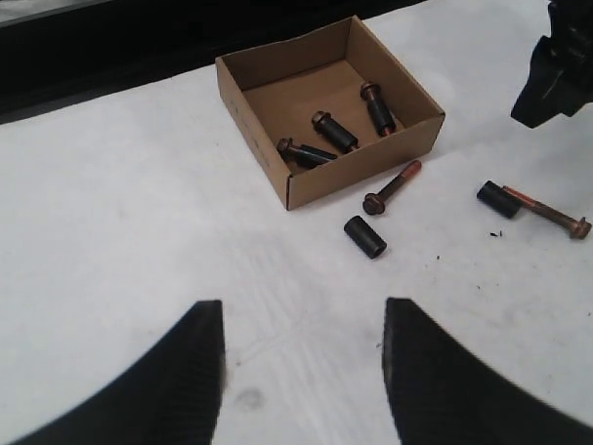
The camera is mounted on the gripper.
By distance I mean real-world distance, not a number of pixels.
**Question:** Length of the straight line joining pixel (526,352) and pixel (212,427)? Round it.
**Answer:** around 30 centimetres

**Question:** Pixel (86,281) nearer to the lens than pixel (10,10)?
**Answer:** yes

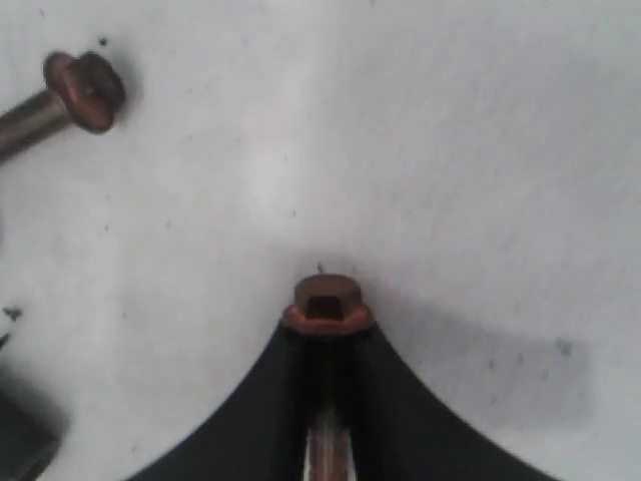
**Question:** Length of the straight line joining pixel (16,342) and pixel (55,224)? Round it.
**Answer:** around 4 centimetres

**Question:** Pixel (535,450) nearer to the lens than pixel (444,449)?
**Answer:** no

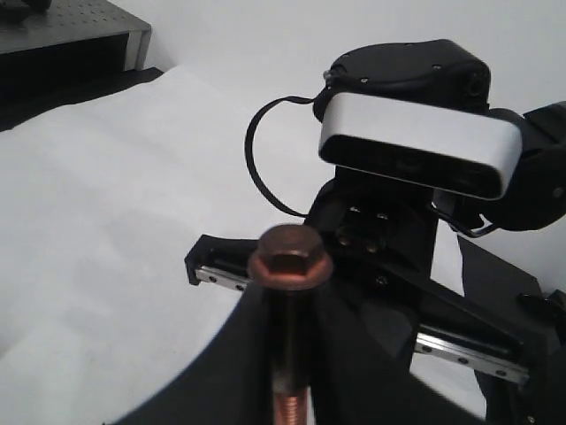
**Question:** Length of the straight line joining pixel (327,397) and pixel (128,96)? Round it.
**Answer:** around 67 centimetres

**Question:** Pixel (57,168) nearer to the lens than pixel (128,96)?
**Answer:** yes

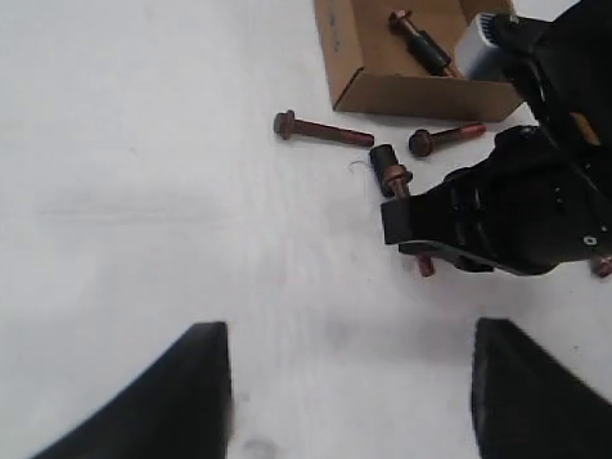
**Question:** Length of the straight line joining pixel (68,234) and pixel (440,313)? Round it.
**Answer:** around 23 centimetres

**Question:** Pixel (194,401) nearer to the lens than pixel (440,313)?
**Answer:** yes

